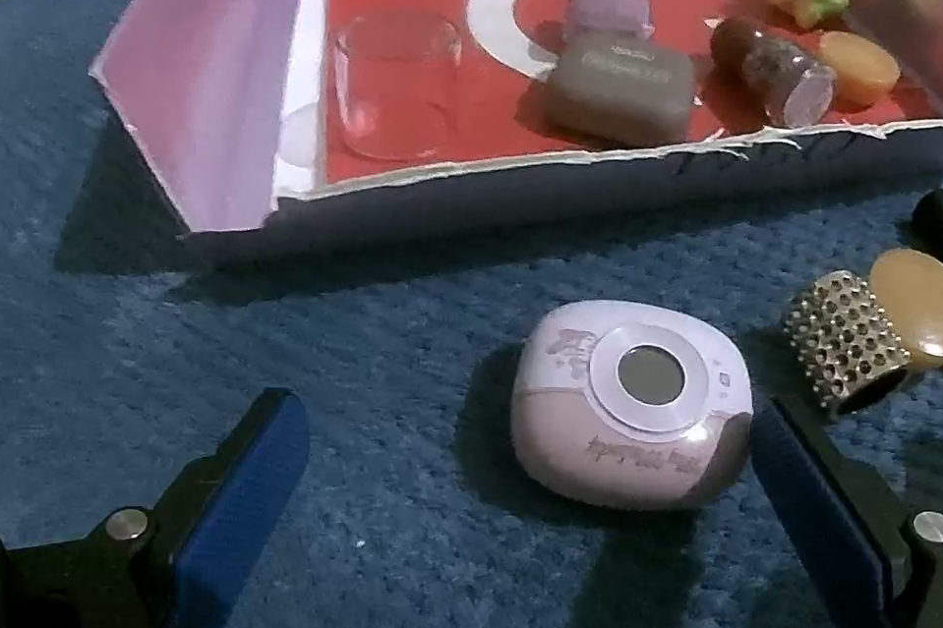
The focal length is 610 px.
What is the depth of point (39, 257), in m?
0.152
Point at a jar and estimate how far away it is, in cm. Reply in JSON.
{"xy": [778, 68], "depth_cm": 19.8}
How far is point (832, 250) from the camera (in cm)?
17.2
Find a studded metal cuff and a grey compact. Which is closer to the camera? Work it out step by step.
Studded metal cuff: pixel (847, 343), depth ≈ 12.5 cm
Grey compact: pixel (620, 87), depth ≈ 18.7 cm
Compare the depths: 12.5 < 18.7
Closer to the camera: studded metal cuff
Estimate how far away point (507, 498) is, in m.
0.120
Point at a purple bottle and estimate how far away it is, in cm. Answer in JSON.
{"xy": [611, 9], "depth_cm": 22.2}
